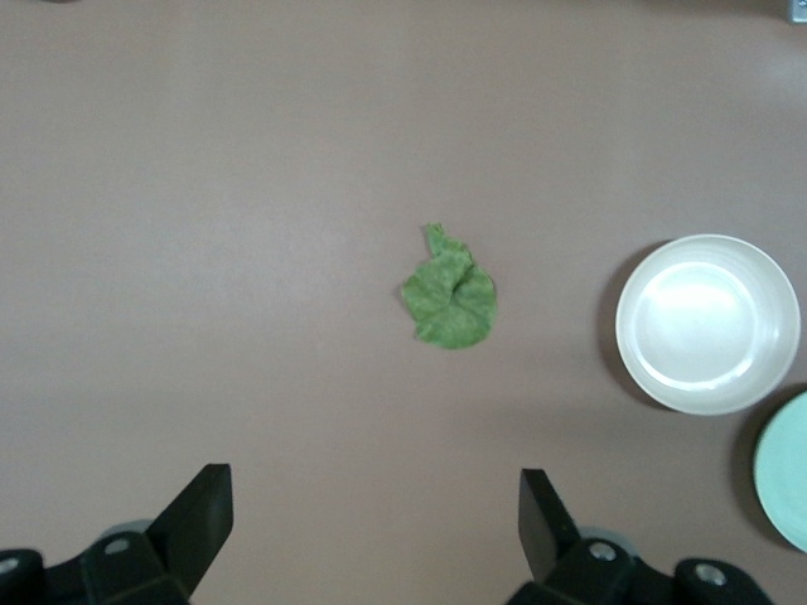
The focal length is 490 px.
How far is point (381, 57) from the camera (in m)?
0.558
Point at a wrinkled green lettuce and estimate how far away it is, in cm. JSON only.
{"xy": [449, 295], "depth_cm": 55.1}
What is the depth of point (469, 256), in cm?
55.4
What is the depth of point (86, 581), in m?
0.099
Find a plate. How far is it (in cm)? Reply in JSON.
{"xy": [708, 309], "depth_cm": 55.0}
